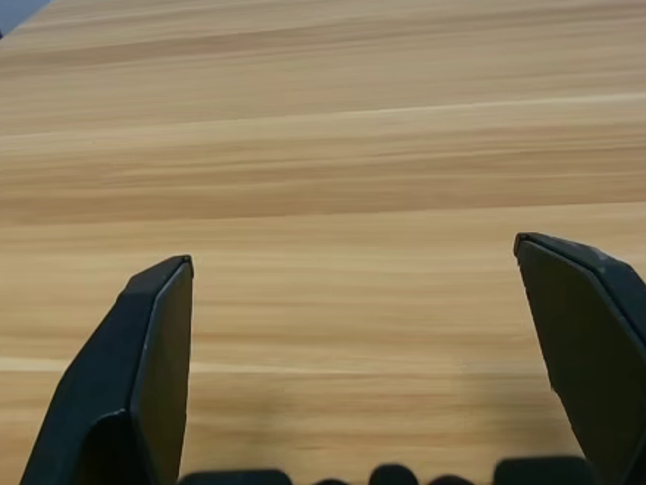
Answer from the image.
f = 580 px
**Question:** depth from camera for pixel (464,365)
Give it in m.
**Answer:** Roughly 0.164 m.

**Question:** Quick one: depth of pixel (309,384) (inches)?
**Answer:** It's roughly 6.4 in from the lens.

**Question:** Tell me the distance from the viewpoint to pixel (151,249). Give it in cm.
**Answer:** 21.7 cm from the camera.

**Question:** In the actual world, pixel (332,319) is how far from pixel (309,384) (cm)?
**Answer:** My estimate is 2.5 cm.

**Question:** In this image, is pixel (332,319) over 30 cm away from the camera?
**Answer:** no

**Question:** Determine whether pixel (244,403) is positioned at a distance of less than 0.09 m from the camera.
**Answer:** no

